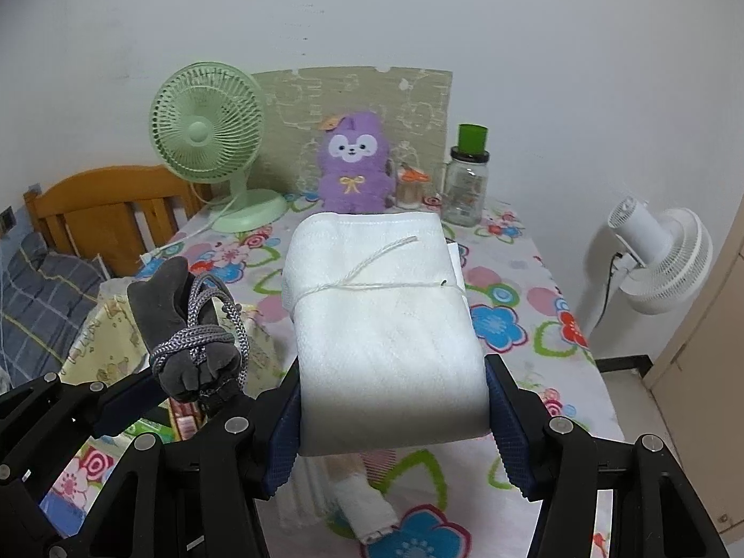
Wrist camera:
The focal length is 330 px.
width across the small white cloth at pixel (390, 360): 0.061 m
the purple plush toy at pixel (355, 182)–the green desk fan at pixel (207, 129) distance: 0.278 m
